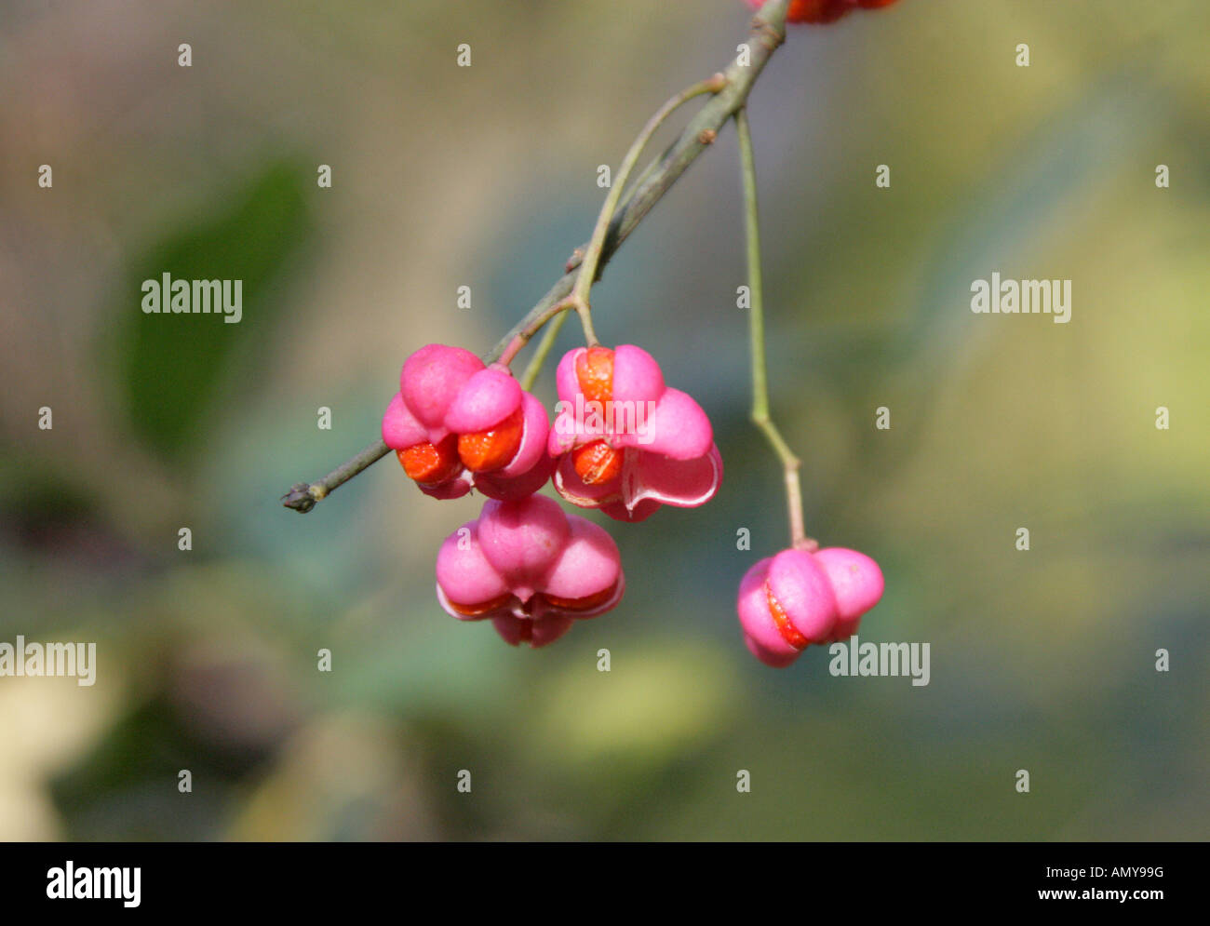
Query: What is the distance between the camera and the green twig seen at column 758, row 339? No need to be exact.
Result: That's 11 cm.
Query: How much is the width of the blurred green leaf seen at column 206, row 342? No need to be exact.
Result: Probably around 2 cm.
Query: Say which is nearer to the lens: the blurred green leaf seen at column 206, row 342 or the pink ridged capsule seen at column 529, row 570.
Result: That's the pink ridged capsule.
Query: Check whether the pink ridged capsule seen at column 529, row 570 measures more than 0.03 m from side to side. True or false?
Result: False
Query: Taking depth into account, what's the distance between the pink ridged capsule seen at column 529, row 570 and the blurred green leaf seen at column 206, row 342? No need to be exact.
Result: Roughly 8 cm.
